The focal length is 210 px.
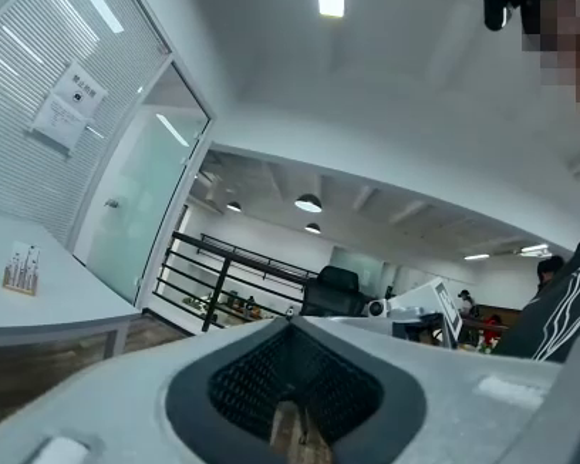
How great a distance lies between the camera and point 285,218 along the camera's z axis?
5637 millimetres

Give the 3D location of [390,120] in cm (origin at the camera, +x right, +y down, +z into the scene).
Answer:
(122.2, -134.1, 224.9)

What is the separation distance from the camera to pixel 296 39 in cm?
196.5

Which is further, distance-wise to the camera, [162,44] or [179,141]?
[179,141]

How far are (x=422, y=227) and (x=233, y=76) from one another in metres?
5.664

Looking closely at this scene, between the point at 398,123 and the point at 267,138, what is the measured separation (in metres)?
1.606

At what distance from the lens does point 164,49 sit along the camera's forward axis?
50.23 inches

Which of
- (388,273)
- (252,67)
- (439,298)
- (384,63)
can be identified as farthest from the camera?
(388,273)

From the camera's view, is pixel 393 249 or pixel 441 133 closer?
pixel 441 133

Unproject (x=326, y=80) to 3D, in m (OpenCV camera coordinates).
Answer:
(0.480, -1.999, 2.414)

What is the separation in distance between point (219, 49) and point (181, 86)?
678mm

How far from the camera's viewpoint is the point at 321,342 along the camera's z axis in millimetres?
85

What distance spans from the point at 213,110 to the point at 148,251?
1.741 m

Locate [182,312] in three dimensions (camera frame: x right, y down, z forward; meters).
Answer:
(-1.368, 1.049, 2.543)

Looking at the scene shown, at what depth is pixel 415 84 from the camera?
2.271 m

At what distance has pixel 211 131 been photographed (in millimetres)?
2329

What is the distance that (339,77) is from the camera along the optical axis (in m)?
2.399

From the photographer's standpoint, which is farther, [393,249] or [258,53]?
[393,249]

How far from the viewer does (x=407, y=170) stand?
2142mm

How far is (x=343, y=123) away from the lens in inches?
90.60

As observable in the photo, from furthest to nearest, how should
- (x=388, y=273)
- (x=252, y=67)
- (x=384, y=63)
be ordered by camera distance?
1. (x=388, y=273)
2. (x=252, y=67)
3. (x=384, y=63)

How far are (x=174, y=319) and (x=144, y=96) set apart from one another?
2299 millimetres

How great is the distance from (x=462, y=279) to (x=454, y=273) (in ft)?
1.107
